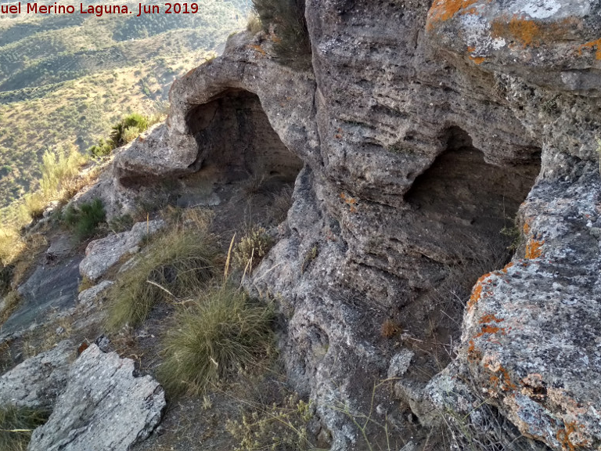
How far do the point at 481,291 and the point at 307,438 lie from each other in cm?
184

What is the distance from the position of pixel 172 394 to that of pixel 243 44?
3.55 metres

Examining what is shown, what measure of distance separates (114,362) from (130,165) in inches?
141

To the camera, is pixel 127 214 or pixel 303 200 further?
pixel 127 214

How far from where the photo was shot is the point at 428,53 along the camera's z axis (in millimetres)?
3230

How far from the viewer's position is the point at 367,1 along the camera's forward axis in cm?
362

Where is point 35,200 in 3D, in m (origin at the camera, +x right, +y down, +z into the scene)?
(-5.55, -0.52, 10.14)

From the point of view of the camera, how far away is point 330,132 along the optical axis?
401cm

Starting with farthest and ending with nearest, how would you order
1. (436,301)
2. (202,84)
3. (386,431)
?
1. (202,84)
2. (436,301)
3. (386,431)

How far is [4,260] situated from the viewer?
847 centimetres

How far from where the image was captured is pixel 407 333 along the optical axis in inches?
136

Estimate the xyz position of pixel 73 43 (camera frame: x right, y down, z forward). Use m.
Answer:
(-28.00, -22.48, 59.91)

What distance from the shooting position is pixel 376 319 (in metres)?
3.68

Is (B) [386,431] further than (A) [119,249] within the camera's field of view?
No

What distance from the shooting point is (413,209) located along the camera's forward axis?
383 cm

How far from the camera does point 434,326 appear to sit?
3.41m

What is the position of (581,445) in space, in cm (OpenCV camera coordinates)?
(84, 65, 146)

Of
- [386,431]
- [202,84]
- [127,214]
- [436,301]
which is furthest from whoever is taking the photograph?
[127,214]

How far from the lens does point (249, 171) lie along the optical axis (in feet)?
22.9

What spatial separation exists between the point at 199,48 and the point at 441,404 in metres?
57.7

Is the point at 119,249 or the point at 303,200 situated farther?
the point at 119,249

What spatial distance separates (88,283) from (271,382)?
12.0 feet

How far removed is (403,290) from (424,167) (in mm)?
944
